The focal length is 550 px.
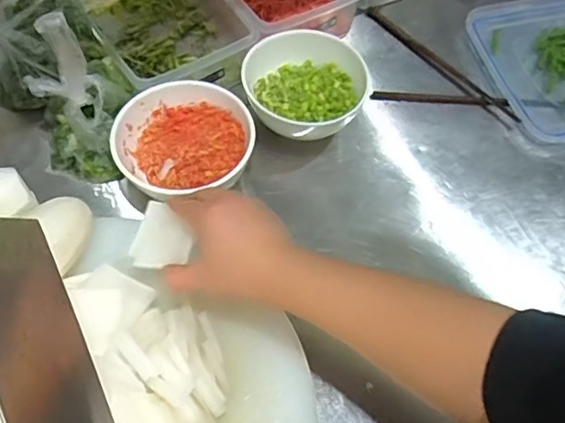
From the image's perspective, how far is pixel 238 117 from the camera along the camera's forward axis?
0.565 metres

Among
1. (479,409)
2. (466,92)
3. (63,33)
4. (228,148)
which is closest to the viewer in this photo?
(479,409)

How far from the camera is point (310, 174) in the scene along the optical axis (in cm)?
61.2

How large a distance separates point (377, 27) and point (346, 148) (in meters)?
0.211

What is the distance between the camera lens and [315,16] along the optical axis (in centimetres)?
67.7

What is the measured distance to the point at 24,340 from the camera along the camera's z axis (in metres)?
0.285

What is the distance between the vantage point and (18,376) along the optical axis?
27.0cm

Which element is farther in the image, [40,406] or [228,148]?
[228,148]

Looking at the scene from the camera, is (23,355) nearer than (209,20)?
Yes

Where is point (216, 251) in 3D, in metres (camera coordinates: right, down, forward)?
(-0.052, 0.031, 0.431)

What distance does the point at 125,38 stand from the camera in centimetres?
68.6

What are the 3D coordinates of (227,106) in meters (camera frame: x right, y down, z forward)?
(-0.058, -0.110, 0.574)

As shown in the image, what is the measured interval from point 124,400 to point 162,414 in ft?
0.102

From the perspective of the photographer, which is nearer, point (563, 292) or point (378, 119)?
point (563, 292)

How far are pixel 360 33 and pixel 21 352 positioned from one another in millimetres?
611

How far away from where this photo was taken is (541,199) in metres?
0.599

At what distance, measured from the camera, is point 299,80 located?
0.619 m

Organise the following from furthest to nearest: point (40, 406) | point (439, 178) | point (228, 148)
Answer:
point (439, 178)
point (228, 148)
point (40, 406)

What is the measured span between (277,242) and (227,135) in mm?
186

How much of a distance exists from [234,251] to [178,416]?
13.4 cm

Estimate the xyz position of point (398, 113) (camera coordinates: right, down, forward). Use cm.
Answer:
(13.6, -11.6, 64.6)

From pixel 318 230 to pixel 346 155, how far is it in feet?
0.305

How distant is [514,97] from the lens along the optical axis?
0.670 metres
